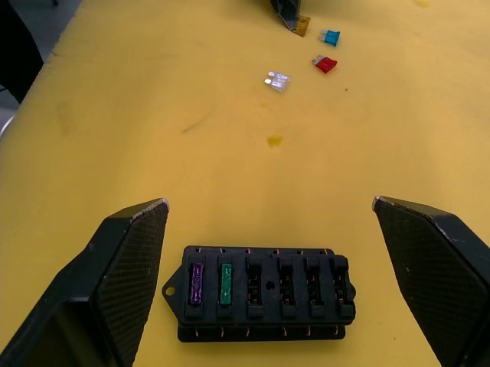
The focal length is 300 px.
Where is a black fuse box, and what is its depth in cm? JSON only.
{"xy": [228, 293], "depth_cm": 15.1}
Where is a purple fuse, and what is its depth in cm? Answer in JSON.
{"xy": [196, 284], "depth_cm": 15.2}
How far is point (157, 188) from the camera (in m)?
0.203
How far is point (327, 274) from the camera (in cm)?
16.5
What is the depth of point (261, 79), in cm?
26.4
